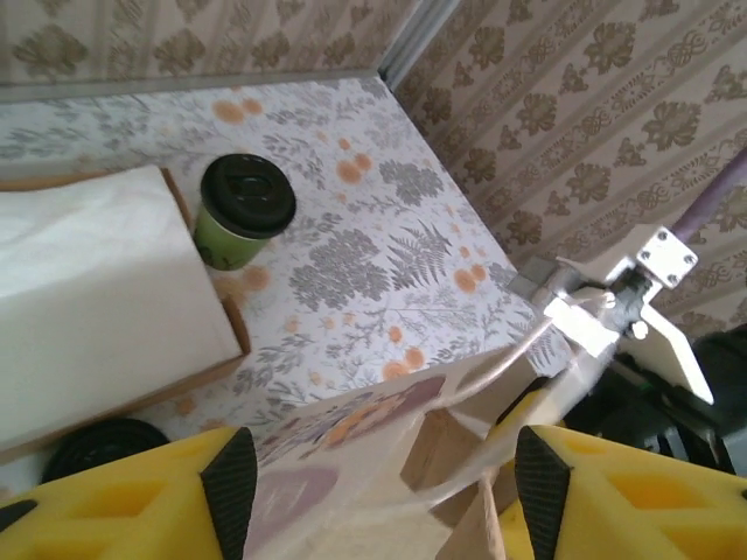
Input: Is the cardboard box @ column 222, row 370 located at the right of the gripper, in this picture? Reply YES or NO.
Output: NO
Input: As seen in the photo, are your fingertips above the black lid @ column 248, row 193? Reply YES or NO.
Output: NO
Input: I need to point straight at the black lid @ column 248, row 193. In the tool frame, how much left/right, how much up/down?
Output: Left: 11.9 centimetres; down: 3.5 centimetres
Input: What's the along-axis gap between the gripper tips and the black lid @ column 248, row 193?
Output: 32.9 centimetres
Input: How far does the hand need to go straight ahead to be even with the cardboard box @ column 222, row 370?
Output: 26.3 centimetres
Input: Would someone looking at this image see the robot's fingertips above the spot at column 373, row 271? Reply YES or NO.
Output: NO
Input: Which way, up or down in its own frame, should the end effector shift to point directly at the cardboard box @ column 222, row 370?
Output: Down
